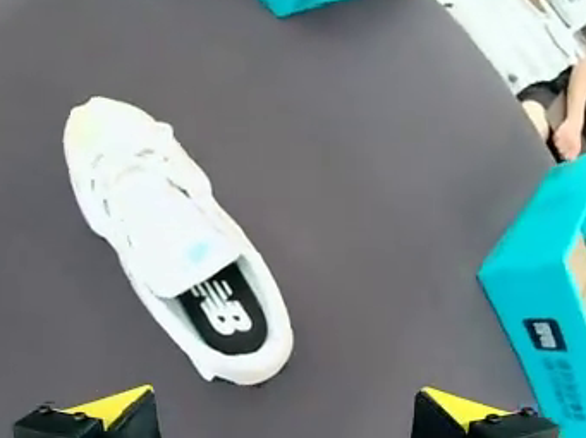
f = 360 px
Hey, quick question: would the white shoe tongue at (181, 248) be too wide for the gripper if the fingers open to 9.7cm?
no
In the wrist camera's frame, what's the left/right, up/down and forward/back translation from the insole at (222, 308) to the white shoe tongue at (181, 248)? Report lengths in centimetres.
left: 1.8, up: 4.8, back: 5.9
